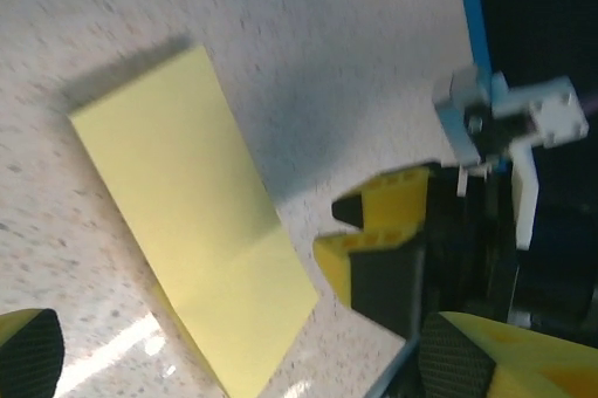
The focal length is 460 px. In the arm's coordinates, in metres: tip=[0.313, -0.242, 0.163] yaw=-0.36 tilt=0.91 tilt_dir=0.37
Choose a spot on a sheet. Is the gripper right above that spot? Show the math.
Sheet: at (193, 213)
Going straight down, the gripper lands at: (8, 262)
Error right in the picture ≈ 0.096 m
Error up in the picture ≈ 0.021 m
Picture right, in the arm's axes = (cos(yaw), sin(yaw)) = (cos(-0.36), sin(-0.36)) = (0.936, -0.352)
Picture up, in the arm's axes = (-sin(yaw), cos(yaw)) = (0.352, 0.936)
Move = error right × picture right + error up × picture up = 0.096 × (0.936, -0.352) + 0.021 × (0.352, 0.936) = (0.097, -0.014) m
Target = tip + move = (0.313, -0.242) + (0.097, -0.014) = (0.410, -0.256) m
Distance to move = √(0.097² + (-0.014)²) = 0.098 m
Lined up (within 0.02 m)? 0.098 ≥ 0.02, so no
